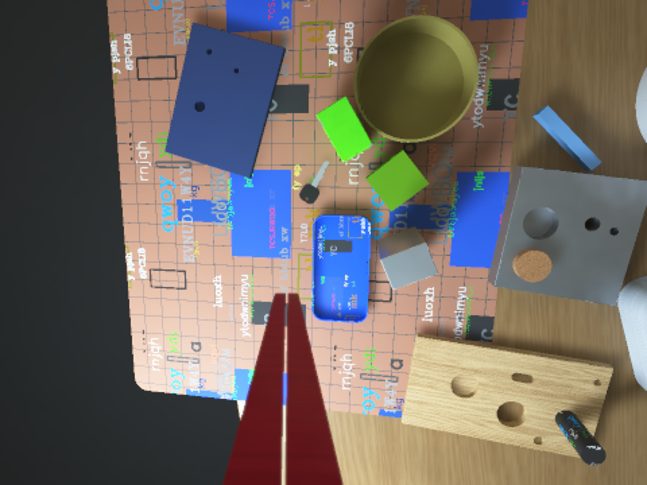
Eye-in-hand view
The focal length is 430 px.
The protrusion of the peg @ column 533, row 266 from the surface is 1.0 centimetres.
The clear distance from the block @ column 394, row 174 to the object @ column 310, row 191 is 4.2 centimetres.
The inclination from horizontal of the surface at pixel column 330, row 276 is 0°.
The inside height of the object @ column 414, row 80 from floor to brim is 3.7 centimetres.
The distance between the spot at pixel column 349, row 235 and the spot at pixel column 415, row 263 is 10.5 centimetres.
